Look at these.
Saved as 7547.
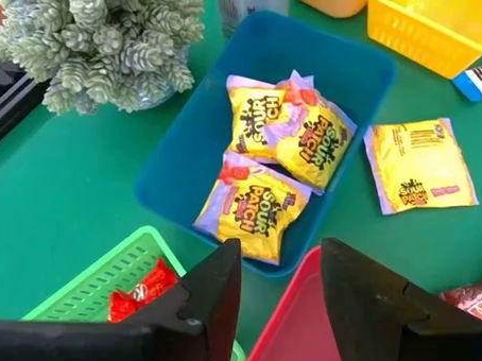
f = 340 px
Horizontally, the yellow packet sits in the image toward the right.
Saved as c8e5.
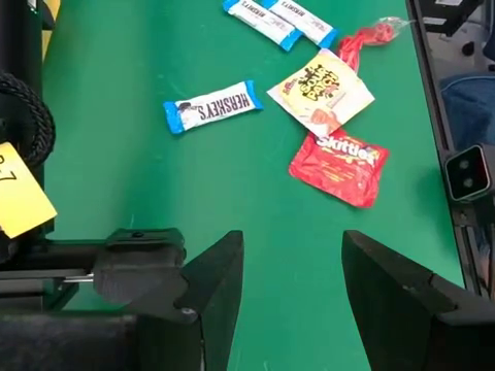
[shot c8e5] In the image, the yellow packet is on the right.
